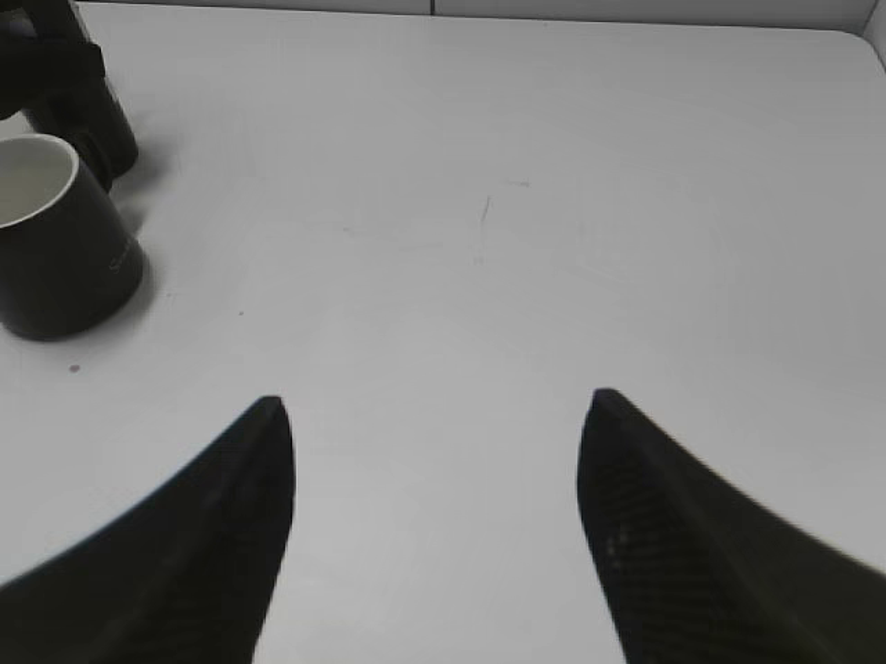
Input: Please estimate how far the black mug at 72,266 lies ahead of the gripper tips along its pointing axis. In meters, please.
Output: Roughly 0.26 m
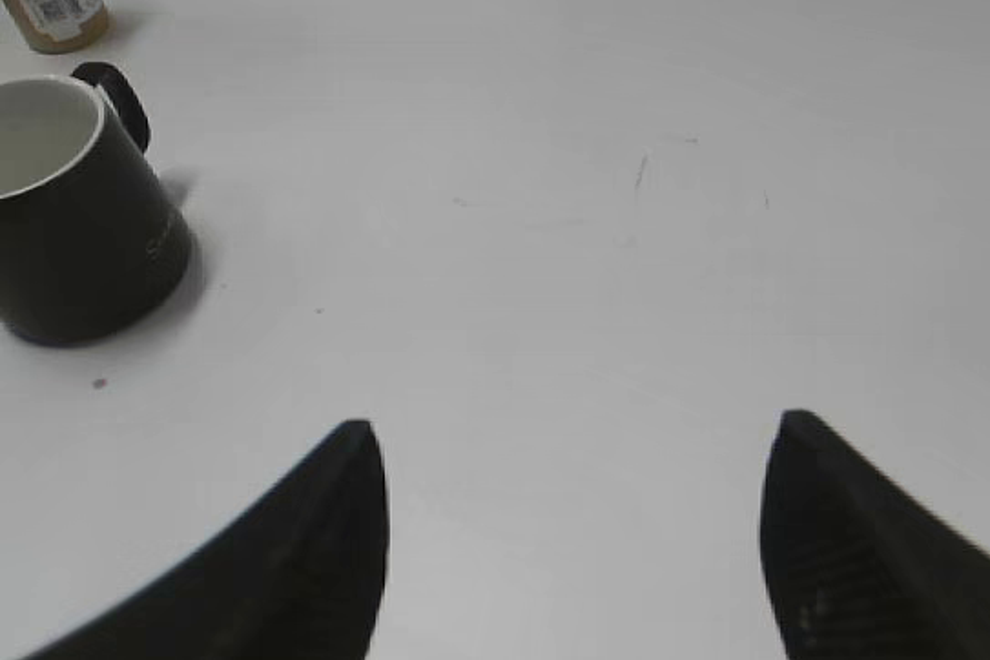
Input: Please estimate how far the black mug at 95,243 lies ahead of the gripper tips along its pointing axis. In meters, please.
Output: Roughly 0.26 m
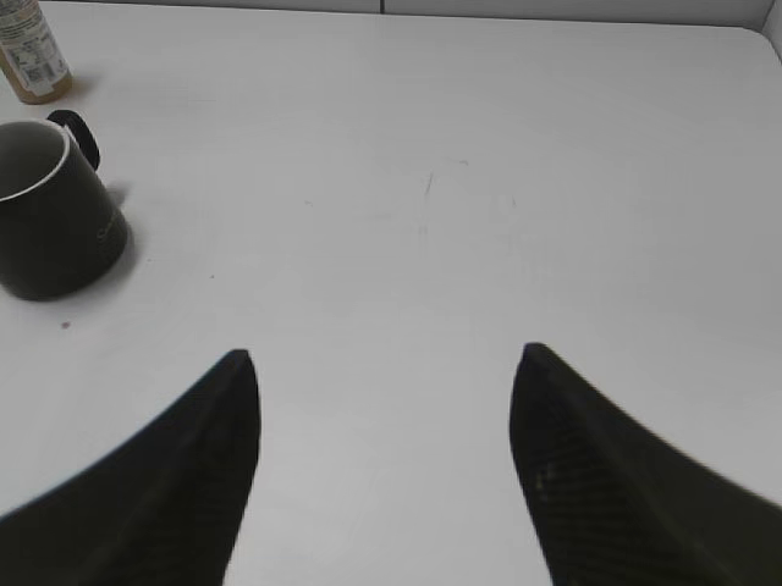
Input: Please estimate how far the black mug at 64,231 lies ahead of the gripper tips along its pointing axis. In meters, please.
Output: Roughly 0.26 m
